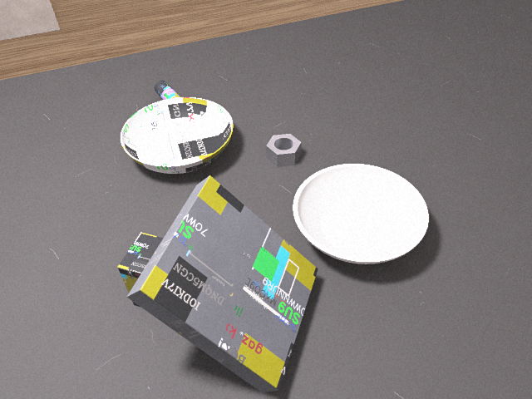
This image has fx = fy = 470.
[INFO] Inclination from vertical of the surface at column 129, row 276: 0°
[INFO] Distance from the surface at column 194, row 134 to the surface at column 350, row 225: 25.1 cm
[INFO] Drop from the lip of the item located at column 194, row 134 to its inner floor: 2.7 cm
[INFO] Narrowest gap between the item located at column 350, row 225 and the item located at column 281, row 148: 5.9 cm
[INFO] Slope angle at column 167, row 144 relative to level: 0°
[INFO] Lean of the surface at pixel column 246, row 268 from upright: 47°
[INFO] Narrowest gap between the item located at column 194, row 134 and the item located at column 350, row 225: 11.5 cm
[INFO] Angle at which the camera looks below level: 46°
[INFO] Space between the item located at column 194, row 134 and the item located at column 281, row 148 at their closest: 4.5 cm
